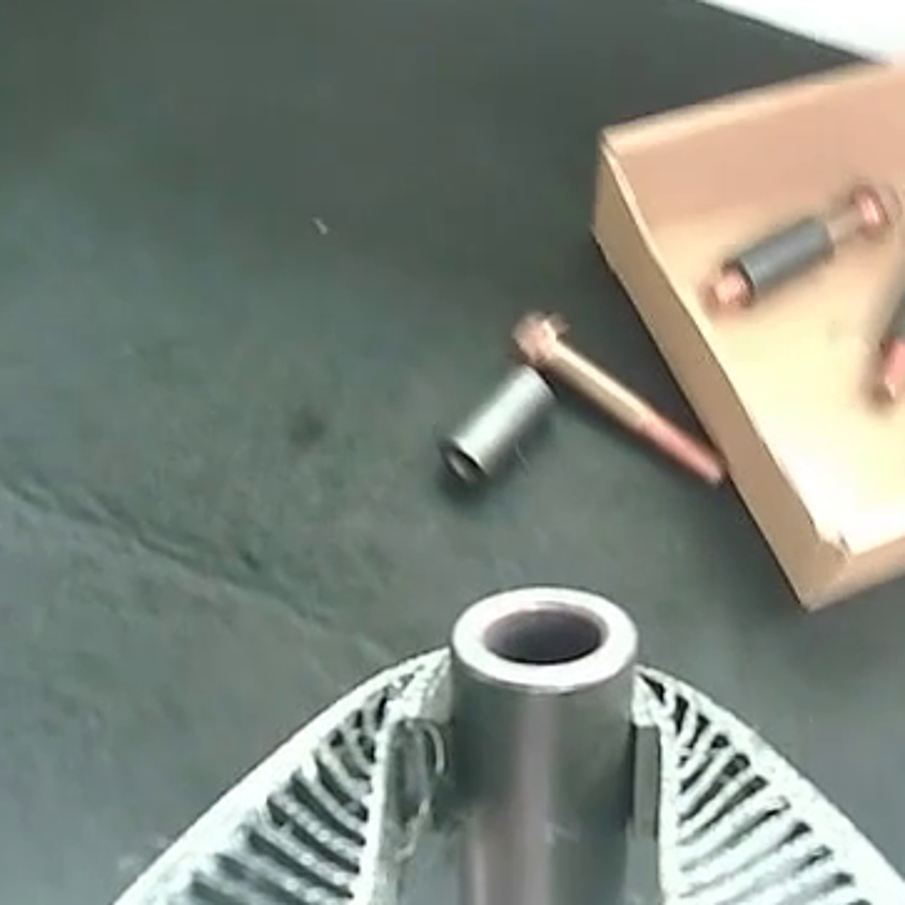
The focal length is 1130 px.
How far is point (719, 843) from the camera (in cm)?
10.1
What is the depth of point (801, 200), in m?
0.395
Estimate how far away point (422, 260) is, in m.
0.373
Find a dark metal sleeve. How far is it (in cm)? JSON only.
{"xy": [539, 789], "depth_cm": 11.9}
